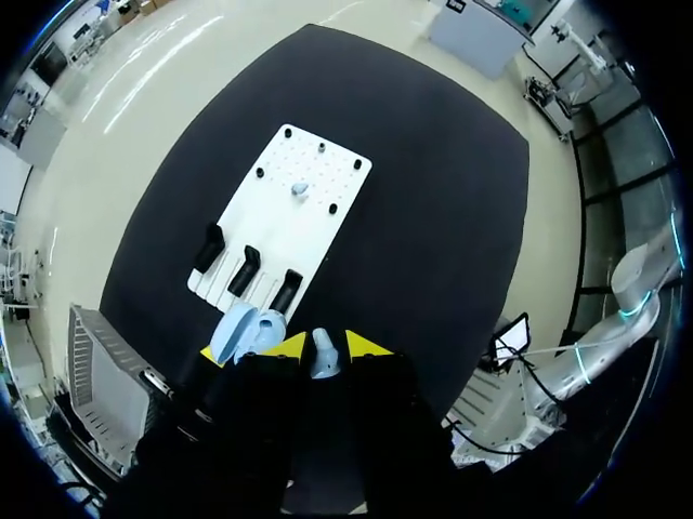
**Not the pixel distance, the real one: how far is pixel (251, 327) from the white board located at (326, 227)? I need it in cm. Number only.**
19.7

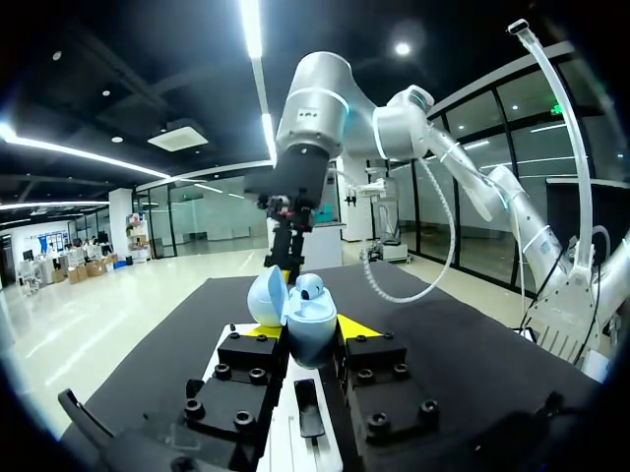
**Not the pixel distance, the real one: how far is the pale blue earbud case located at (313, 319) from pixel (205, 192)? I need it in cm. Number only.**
554.0

